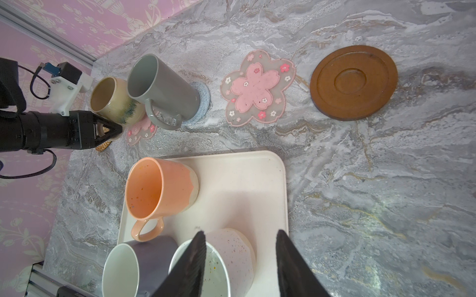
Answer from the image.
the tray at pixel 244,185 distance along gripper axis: 17 centimetres
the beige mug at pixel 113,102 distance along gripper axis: 30 centimetres
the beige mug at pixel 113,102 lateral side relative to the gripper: left
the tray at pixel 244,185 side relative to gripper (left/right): right
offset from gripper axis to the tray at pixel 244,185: right by 1 centimetre and down by 10 centimetres
